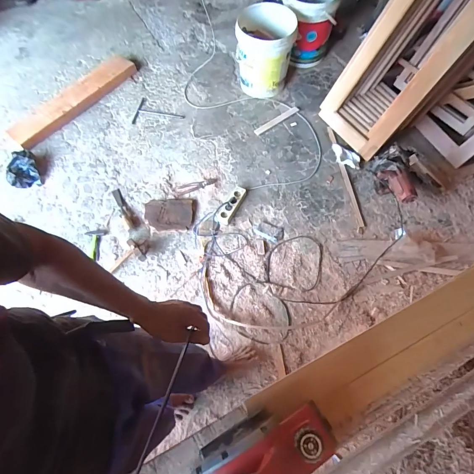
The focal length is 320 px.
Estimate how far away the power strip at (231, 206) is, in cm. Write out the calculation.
Opposite edges: (242, 187), (219, 224)
True span across the line of sight ≈ 20.8 cm
Span in the image = √((242 − 219)² + (224 − 187)²) = 44 px
Depth = focal length × true span ÷ span in the image = 320 × 20.8 ÷ 44 = 151.3 cm
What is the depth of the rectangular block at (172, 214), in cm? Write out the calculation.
Opposite edges: (144, 215), (195, 213)
True span across the line of sight ≈ 24.5 cm
Span in the image = √((195 − 144)² + (215 − 213)²) = 51 px
Depth = focal length × true span ÷ span in the image = 320 × 24.5 ÷ 51 = 153.7 cm
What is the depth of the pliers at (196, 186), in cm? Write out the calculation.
Opposite edges: (175, 192), (217, 179)
True span across the line of sight ≈ 22.7 cm
Span in the image = √((217 − 175)² + (192 − 179)²) = 44 px
Depth = focal length × true span ÷ span in the image = 320 × 22.7 ÷ 44 = 165.1 cm
